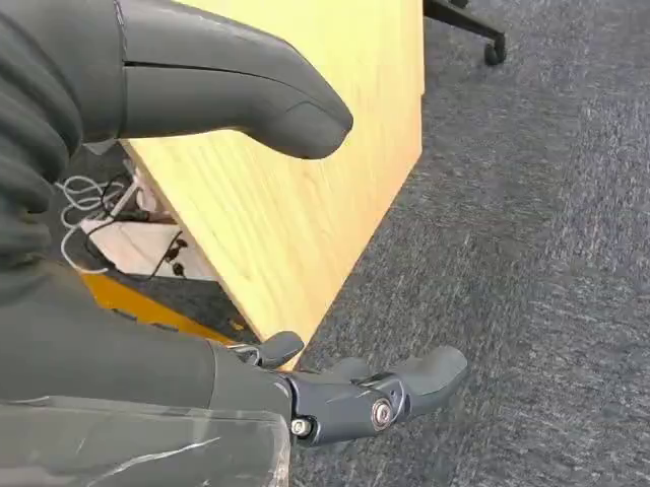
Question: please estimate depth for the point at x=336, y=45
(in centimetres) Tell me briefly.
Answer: The distance between the lens and the point at x=336, y=45 is 55 cm.

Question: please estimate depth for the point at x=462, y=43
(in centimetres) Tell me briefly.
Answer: The distance between the lens and the point at x=462, y=43 is 123 cm.

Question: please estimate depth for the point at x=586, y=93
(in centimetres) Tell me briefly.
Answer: The distance between the lens and the point at x=586, y=93 is 101 cm.

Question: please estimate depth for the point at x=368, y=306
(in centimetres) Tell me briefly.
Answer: The distance between the lens and the point at x=368, y=306 is 75 cm.

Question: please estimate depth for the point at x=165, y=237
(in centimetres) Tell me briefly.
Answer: The distance between the lens and the point at x=165, y=237 is 81 cm.

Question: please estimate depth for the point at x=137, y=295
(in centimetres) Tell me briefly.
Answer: The distance between the lens and the point at x=137, y=295 is 87 cm.

